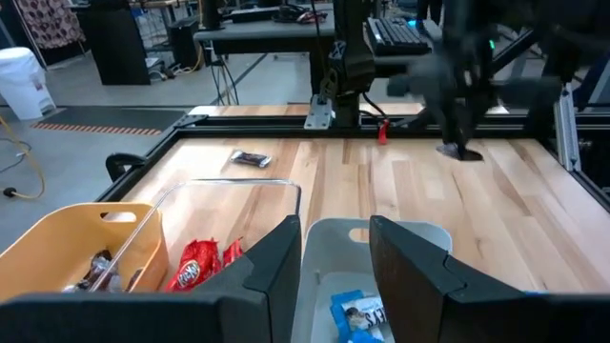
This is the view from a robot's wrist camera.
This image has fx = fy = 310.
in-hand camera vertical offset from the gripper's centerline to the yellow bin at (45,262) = 6 inches down
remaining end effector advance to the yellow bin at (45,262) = 8 inches
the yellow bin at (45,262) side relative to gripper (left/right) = left
